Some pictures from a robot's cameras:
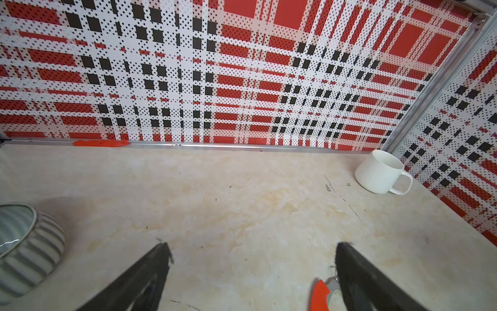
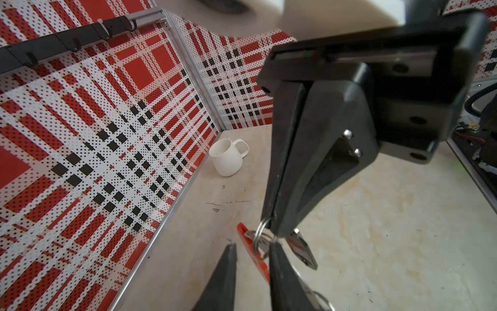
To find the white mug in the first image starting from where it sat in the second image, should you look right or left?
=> right
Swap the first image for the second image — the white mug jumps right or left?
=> left
